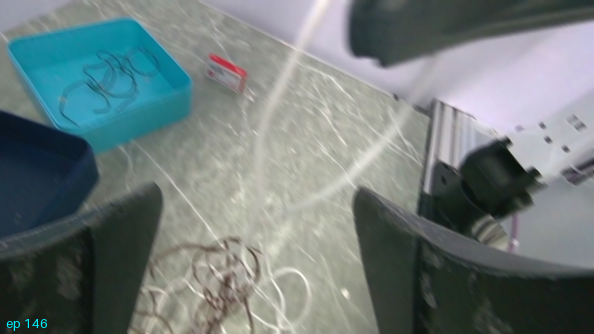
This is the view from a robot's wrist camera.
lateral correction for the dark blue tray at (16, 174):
left
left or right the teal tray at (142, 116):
left
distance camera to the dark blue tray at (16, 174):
38.2 cm
